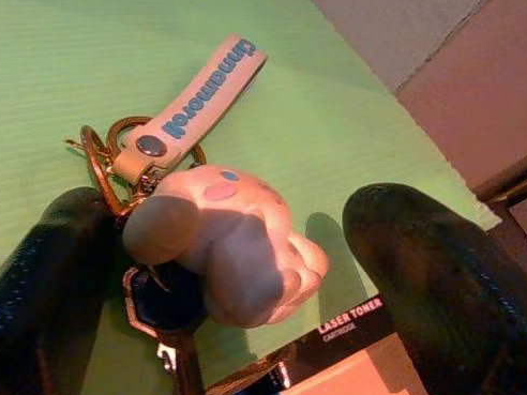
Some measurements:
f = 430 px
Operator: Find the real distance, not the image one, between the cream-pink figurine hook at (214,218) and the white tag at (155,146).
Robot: about 3.0 cm
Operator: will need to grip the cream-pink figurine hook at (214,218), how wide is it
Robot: about 2.6 cm
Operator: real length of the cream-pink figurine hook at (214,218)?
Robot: about 4.0 cm
